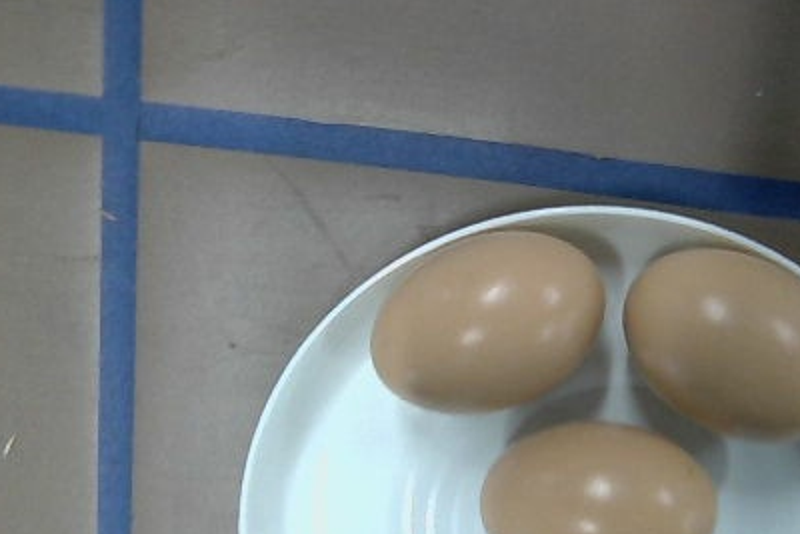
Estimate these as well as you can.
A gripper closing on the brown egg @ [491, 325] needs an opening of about 5.6 centimetres.
